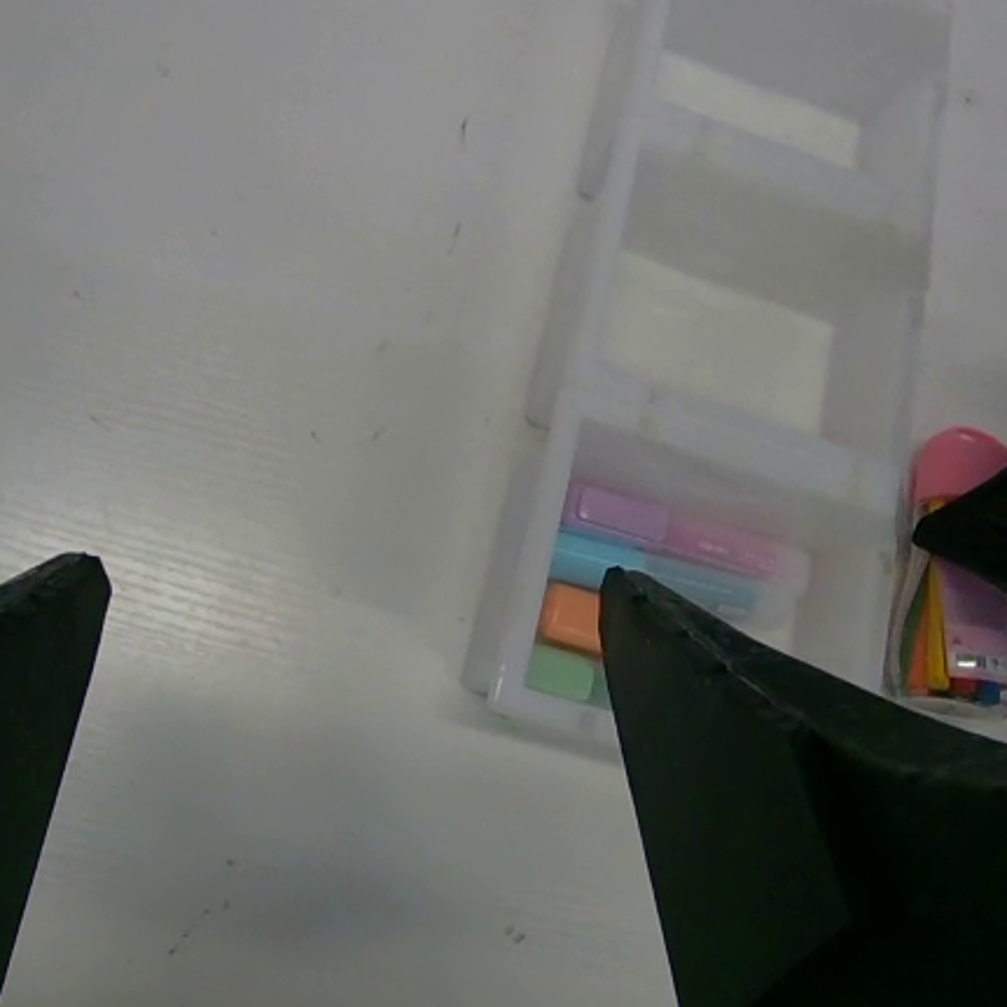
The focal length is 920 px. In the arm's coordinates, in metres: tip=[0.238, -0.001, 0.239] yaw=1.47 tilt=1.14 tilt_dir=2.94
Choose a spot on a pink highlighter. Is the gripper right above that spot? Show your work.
Pink highlighter: pixel (599, 512)
Going straight down, the gripper lands at: (254, 659)
Offset right in the picture ≈ 0.141 m
Offset up in the picture ≈ 0.061 m
Picture right, in the arm's axes = (cos(yaw), sin(yaw)) = (cos(1.47), sin(1.47)) = (0.101, 0.995)
Picture up, in the arm's axes = (-sin(yaw), cos(yaw)) = (-0.995, 0.101)
Move = offset right × picture right + offset up × picture up = 0.141 × (0.101, 0.995) + 0.061 × (-0.995, 0.101) = (-0.046, 0.146) m
Target = tip + move = (0.238, -0.001) + (-0.046, 0.146) = (0.192, 0.145) m
Distance to move = √((-0.046)² + 0.146²) = 0.153 m
Lined up (within 0.02 m)? 0.153 ≥ 0.02, so no
